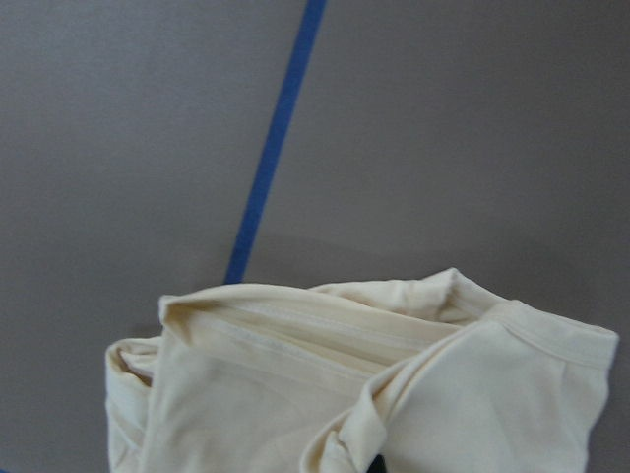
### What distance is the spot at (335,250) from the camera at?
Around 25.5 cm.

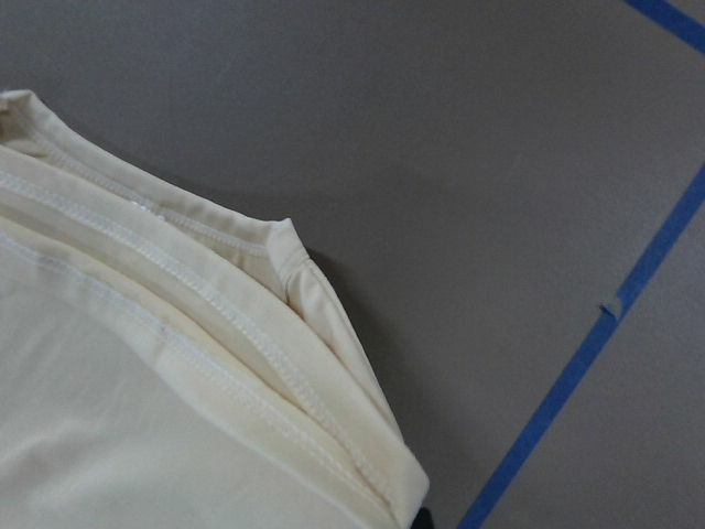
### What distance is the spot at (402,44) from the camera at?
Around 23.5 cm.

